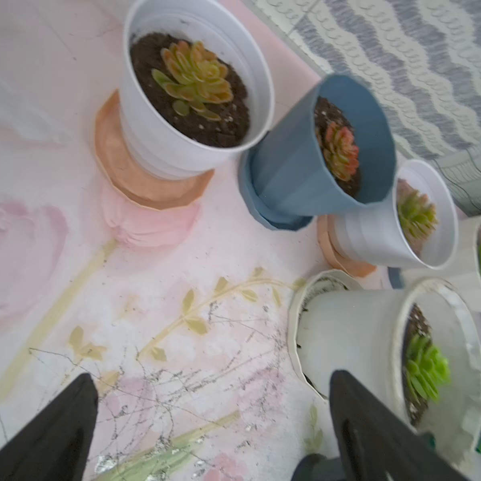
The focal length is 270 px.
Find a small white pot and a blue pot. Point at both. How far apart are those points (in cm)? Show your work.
Small white pot: pixel (366, 234), depth: about 34.2 cm
Blue pot: pixel (297, 187), depth: about 28.8 cm
Gap in the image plane: about 11.5 cm
Depth gap = 34.2 - 28.8 = 5.4 cm
Distance = sqrt(gap in the image plane^2 + depth gap^2) = sqrt(11.5^2 + 5.4^2) = 12.7 cm
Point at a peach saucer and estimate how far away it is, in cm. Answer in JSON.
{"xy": [158, 194], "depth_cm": 30.3}
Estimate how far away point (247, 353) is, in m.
0.329
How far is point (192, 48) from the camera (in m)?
0.215
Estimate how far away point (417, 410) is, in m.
0.294
